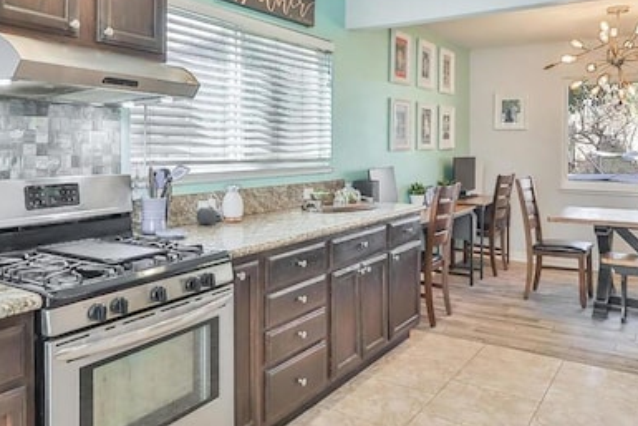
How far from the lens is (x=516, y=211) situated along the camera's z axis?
699cm

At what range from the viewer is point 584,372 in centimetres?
347

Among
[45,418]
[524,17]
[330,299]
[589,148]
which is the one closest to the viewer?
[45,418]

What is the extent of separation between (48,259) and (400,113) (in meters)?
3.76

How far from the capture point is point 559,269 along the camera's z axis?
6177 millimetres

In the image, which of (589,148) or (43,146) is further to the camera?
(589,148)

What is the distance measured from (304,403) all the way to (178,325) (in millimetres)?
1134

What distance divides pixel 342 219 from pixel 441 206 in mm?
1382

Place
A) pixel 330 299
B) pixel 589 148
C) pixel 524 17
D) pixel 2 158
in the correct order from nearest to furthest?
pixel 2 158 < pixel 330 299 < pixel 524 17 < pixel 589 148

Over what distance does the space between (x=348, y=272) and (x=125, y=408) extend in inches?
60.0

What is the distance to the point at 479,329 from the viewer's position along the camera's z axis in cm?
420

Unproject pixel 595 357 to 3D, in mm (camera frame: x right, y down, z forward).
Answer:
(1718, 888, 3732)

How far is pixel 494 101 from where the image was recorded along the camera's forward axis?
6823mm

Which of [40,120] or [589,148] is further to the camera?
[589,148]

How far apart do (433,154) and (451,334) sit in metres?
2.44

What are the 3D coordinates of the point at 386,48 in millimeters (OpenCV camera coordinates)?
(586, -1437, 4849)

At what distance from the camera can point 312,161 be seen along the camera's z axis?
13.0 ft

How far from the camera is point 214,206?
9.88 feet

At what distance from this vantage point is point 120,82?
194cm

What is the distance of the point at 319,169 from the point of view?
402cm

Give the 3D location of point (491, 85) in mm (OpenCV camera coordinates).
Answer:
(2058, -1547, 6812)

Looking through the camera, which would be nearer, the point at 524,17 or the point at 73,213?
the point at 73,213

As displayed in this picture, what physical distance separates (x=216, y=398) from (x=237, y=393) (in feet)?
0.72
